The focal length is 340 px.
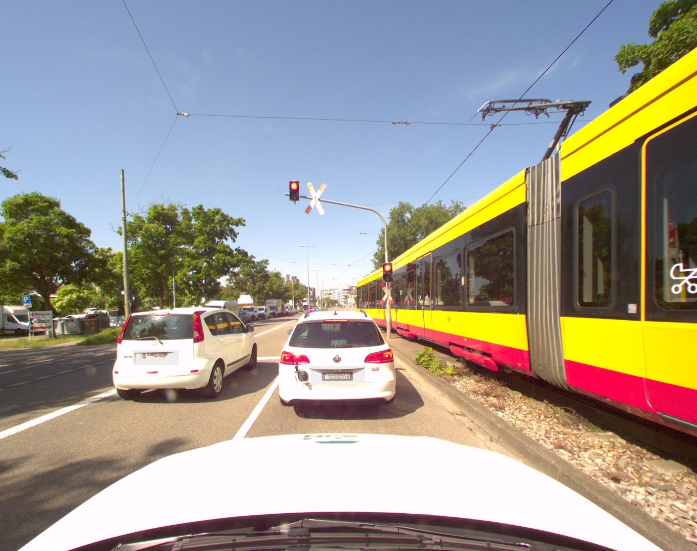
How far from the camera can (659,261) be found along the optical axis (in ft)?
9.93

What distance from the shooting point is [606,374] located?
3.52m

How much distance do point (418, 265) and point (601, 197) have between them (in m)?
6.44

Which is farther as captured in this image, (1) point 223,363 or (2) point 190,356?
(1) point 223,363

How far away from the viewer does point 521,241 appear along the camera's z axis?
529 cm

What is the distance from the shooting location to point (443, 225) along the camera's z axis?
8.61m

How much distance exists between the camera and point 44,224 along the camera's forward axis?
20.3m

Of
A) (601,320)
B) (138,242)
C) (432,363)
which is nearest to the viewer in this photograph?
(601,320)

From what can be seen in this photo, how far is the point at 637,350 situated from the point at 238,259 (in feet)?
108

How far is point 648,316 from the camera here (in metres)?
3.11

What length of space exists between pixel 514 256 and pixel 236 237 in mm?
33702

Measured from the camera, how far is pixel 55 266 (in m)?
24.5

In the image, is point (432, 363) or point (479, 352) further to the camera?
point (432, 363)

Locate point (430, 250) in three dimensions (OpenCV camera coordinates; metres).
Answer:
(2.21, -0.65, 9.63)

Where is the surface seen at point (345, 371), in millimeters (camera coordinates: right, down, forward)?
(-53, 1316, 4609)

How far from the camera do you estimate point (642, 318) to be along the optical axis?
3157 mm

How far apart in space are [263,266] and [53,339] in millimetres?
34829

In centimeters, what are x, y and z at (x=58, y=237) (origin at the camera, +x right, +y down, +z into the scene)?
(-1842, -237, 2075)

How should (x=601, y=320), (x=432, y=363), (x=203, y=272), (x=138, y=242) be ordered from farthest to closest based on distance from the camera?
(x=203, y=272)
(x=138, y=242)
(x=432, y=363)
(x=601, y=320)

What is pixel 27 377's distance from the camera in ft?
26.5

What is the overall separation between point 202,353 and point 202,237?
29.2 m

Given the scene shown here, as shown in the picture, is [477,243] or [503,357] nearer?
[503,357]

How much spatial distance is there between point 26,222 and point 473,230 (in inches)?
1005
